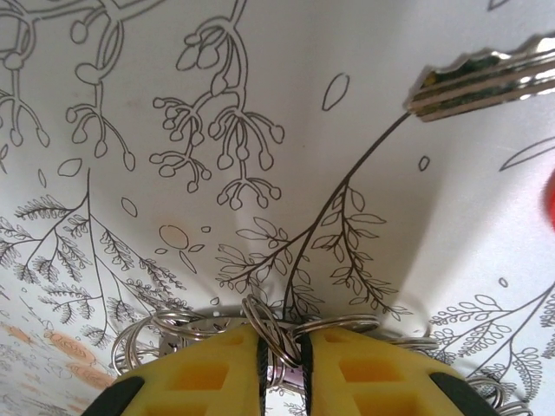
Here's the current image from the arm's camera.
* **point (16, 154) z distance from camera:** 8.8 centimetres
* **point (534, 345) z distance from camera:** 8.0 centimetres
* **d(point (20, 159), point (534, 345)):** 13.8 centimetres
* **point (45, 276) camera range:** 13.1 centimetres
